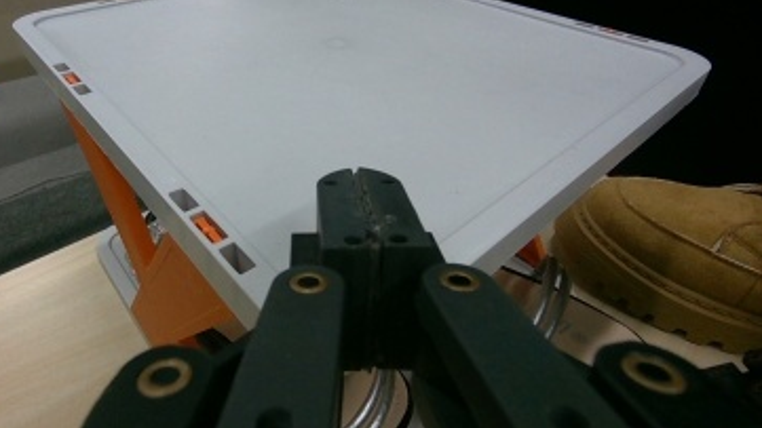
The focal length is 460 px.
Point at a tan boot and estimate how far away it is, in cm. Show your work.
Location: (659, 241)
Edges: (656, 324), (666, 181)
Size in pixels = sqrt((666 - 656)**2 + (324 - 181)**2) = 143 px
Real size ~ 9.5 cm
Depth = focal length * real size / size in pixels = 460 * 9.5 / 143 = 30.6 cm
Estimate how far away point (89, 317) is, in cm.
29.2
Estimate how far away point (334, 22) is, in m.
0.245
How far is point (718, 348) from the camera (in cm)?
28.4
